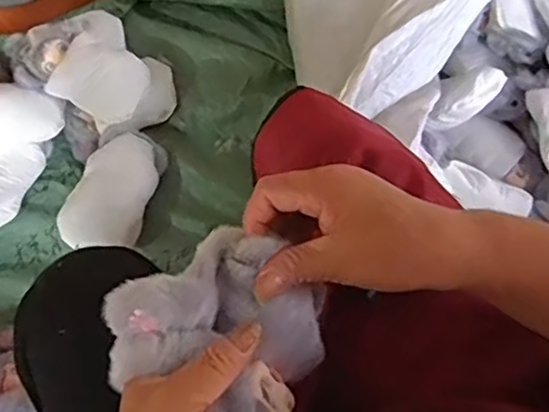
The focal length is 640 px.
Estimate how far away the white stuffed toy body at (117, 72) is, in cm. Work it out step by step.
Opposite edges: (65, 22), (164, 122)
Physical span: about 21.5 cm
Span in the image = sqrt((164 - 65)^2 + (122 - 22)^2) = 141 px
Distance from the camera = focal length * physical span / span in the image = 640 * 21.5 / 141 = 97.6 cm
